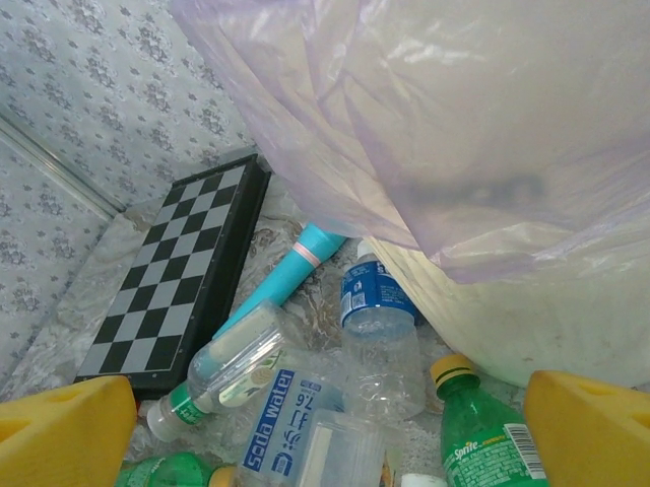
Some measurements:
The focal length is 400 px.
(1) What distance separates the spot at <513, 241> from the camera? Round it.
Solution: approximately 12 cm
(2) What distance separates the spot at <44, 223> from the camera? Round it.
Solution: approximately 74 cm
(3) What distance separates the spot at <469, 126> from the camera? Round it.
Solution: approximately 10 cm
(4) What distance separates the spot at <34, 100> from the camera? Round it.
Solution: approximately 66 cm
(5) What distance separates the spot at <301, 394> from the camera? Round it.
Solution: approximately 31 cm
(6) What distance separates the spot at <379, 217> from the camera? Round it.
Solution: approximately 15 cm
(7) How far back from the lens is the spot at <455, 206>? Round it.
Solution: approximately 12 cm
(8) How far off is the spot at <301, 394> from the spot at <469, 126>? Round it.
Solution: approximately 26 cm
